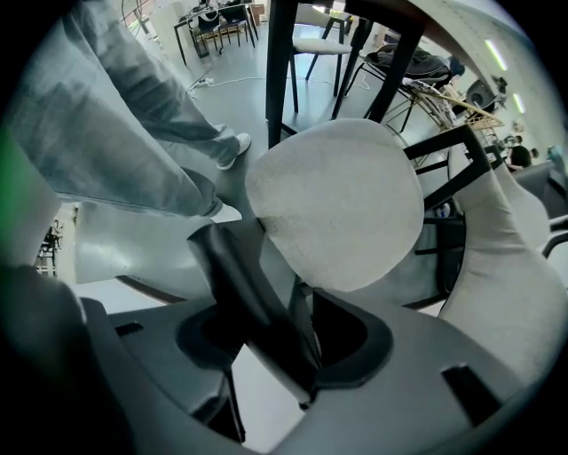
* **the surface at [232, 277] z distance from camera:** 0.082 meters
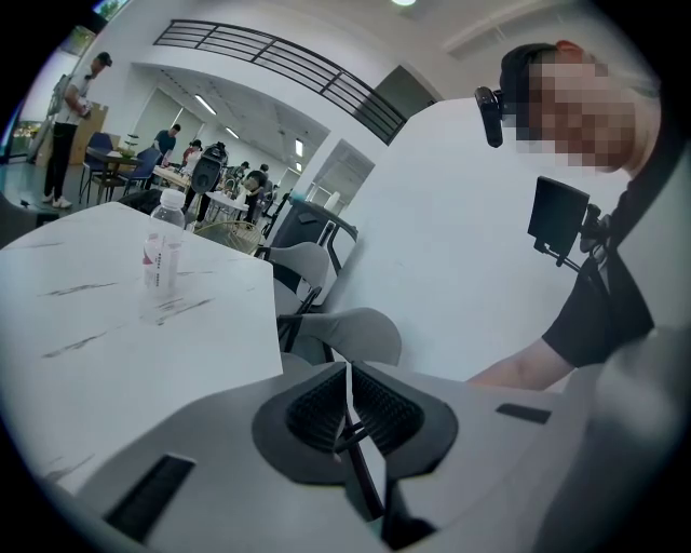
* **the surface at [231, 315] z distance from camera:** 0.293 meters
